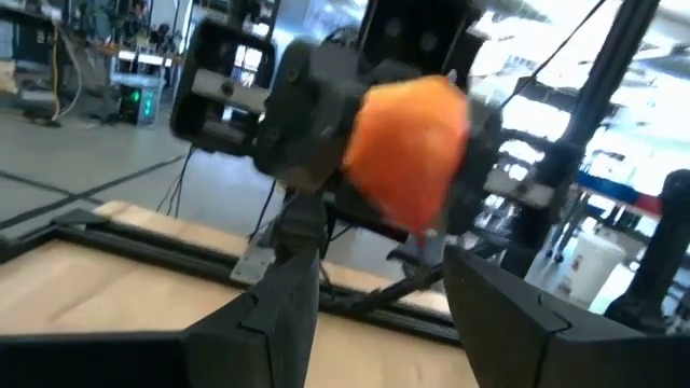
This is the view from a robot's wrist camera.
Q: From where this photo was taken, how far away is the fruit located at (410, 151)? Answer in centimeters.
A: 7.6 cm
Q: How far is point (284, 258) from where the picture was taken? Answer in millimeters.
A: 588 mm
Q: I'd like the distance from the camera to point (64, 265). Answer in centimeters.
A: 49.9 cm
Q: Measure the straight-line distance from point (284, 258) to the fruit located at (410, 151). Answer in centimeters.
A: 53.7 cm
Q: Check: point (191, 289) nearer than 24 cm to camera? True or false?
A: False
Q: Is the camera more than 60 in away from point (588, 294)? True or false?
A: True
